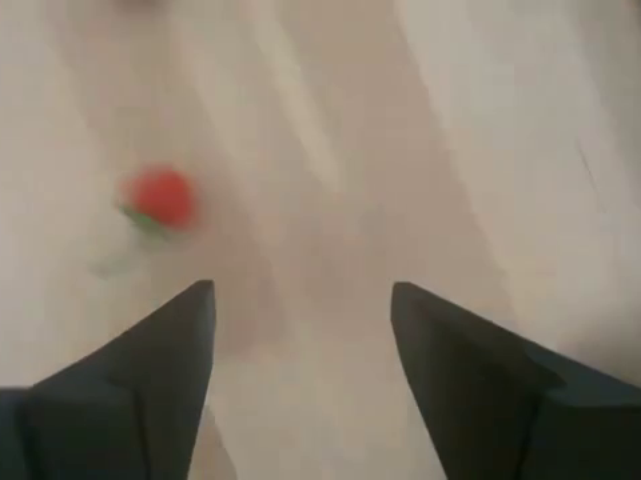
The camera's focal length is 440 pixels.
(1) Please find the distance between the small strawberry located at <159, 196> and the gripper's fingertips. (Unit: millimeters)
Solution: about 108 mm
